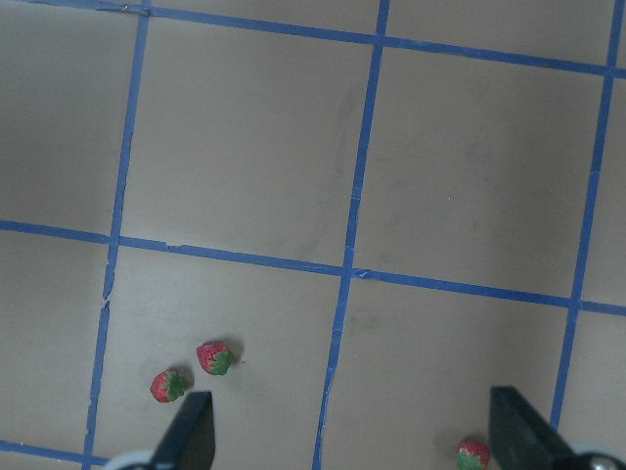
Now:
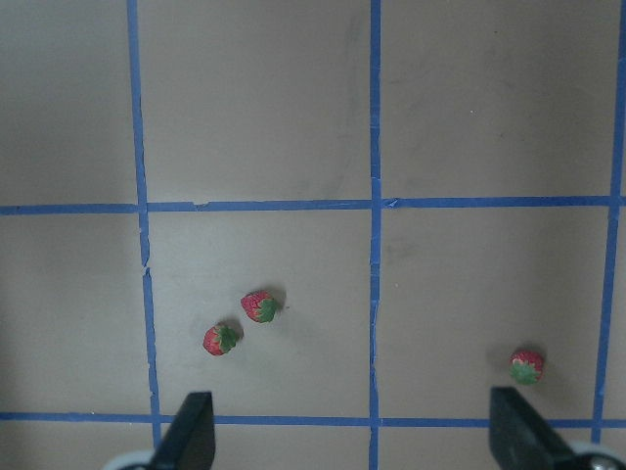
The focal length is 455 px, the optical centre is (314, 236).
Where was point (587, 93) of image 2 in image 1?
[558, 198]
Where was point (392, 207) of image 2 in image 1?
[362, 277]
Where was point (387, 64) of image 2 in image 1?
[376, 141]
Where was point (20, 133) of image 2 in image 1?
[4, 148]
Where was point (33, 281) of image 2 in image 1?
out of view
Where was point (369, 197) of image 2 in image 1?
[340, 264]
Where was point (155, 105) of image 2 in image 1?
[145, 143]
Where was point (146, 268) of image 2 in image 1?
[106, 301]
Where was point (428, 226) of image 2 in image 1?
[394, 302]
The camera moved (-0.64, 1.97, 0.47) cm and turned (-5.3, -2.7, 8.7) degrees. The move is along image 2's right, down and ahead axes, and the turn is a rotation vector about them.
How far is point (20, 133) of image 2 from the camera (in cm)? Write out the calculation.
In image 1: (4, 148)
Lens distortion: small
With the camera's turn undone = (4, 148) rotated by (5.3, 2.7, -8.7) degrees = (17, 153)
Shift in y = 153 - 133 = 20 px
Pixels from centre = 153 - 236 = -83 px
Depth = (focal length · move down - pixels from centre · move ahead) / shift = (455 · 1.97 - (-83) · 0.47) / 20 = (896.35 - (-39.01)) / 20 = 935.36 / 20 = 46.8 cm
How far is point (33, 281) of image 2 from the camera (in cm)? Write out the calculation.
In image 1: out of view, so can't triangulate
Depth ≈ 49.5 cm
